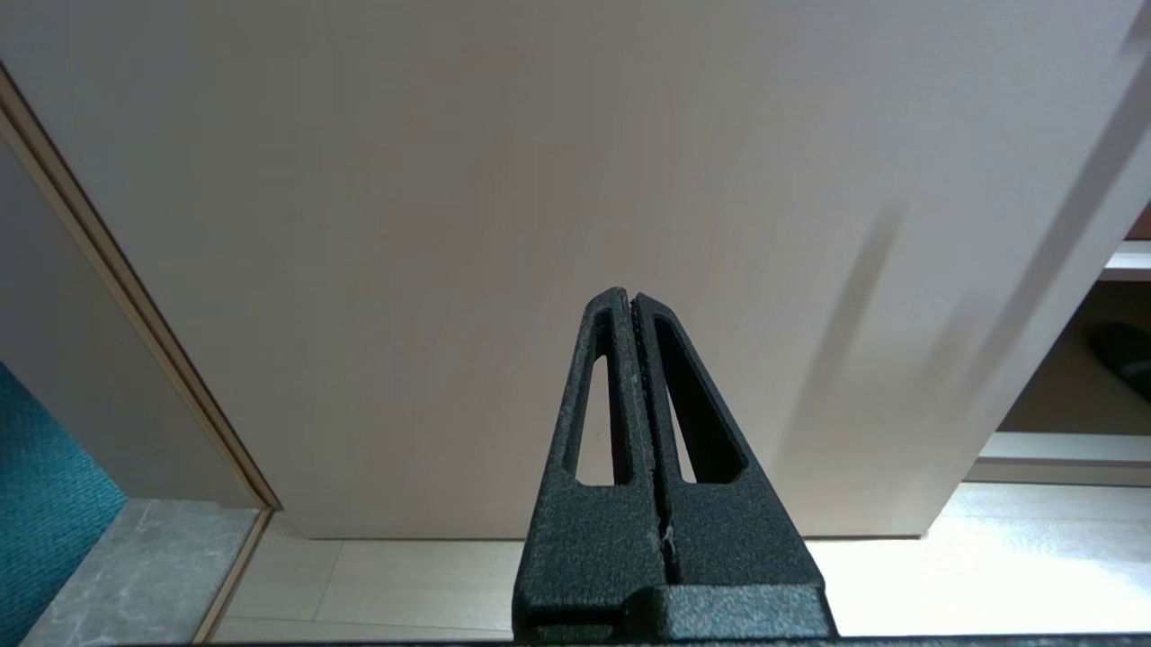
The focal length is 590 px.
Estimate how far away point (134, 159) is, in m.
0.502
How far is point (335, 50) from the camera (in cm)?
44.2
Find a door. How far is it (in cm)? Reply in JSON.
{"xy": [503, 179], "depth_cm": 50.6}
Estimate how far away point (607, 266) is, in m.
0.562
